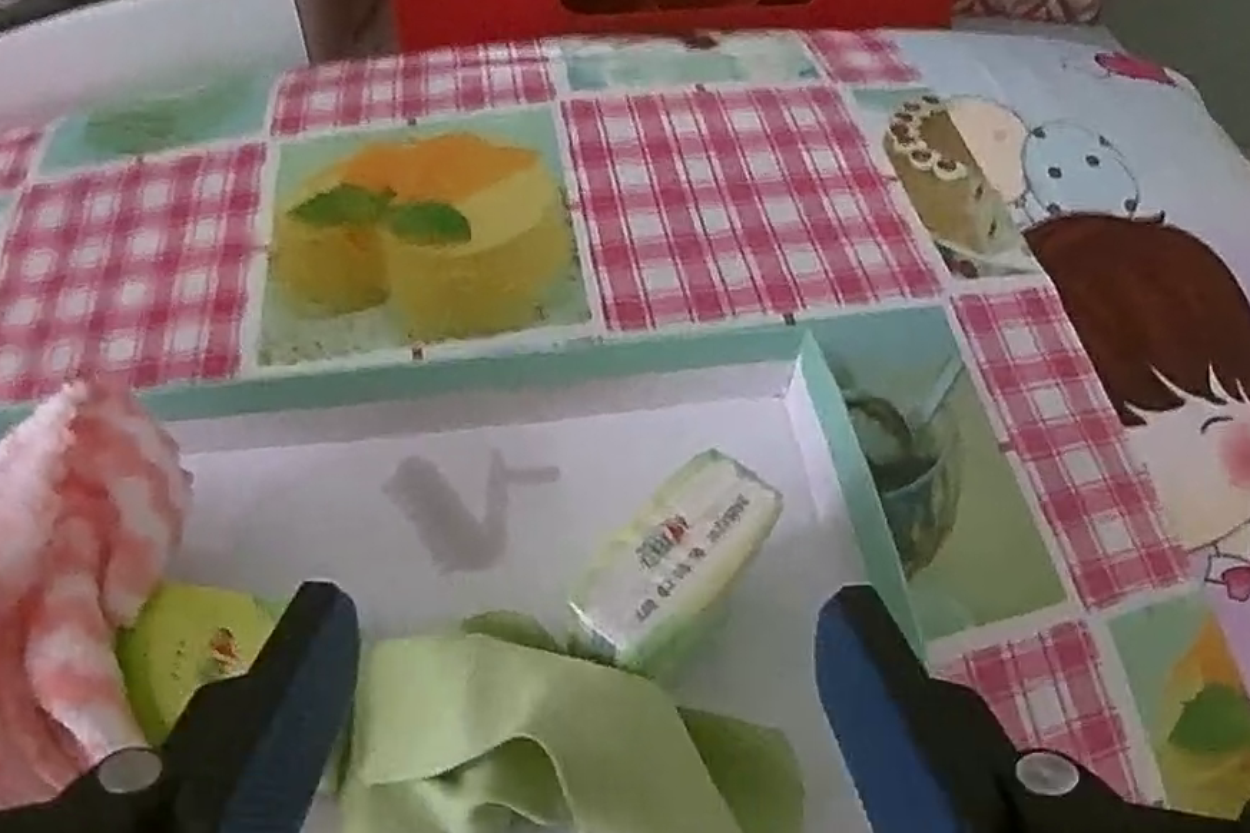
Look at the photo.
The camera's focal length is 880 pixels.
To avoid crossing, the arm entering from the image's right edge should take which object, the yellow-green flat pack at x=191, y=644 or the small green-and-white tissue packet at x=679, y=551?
the small green-and-white tissue packet

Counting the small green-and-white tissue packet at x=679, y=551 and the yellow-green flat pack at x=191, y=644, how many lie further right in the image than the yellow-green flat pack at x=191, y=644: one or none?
one

